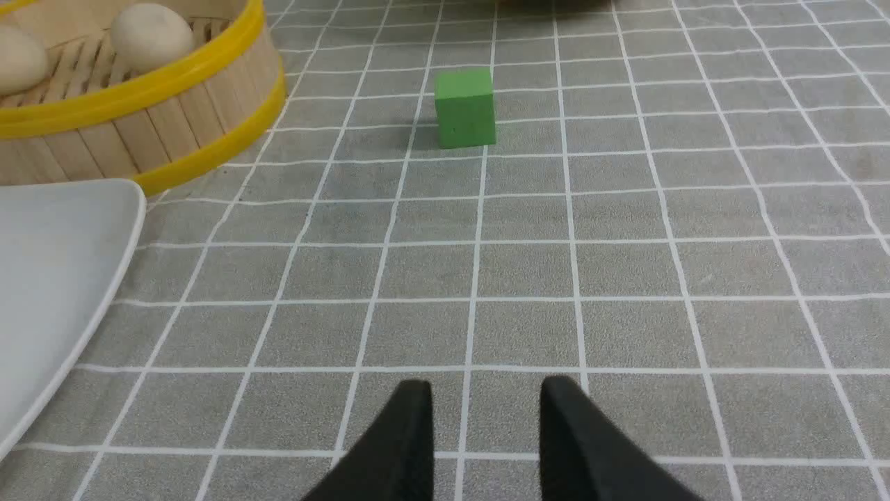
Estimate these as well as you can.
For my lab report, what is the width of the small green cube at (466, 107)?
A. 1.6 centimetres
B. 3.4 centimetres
B. 3.4 centimetres
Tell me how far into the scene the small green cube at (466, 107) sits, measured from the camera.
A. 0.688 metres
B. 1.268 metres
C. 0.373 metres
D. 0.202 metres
C. 0.373 metres
